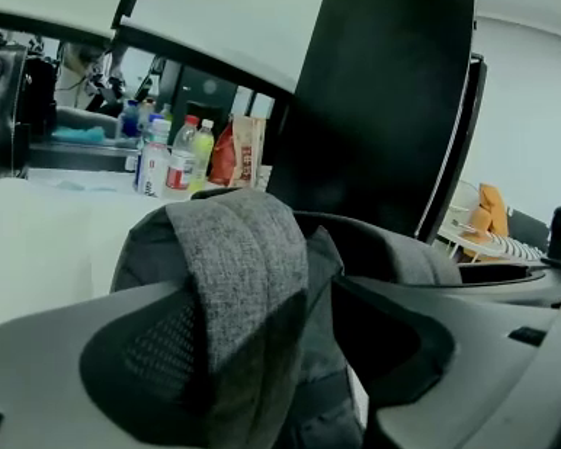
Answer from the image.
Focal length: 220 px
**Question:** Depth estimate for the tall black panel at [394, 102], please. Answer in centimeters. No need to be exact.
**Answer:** 32

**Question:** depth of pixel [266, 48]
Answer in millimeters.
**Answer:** 560

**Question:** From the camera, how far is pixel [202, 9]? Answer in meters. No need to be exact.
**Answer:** 0.37

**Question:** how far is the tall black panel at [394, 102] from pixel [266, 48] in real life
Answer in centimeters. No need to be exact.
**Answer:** 50

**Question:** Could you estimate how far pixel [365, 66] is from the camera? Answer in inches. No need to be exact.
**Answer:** 13

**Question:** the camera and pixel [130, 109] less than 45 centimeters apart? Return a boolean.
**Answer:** False

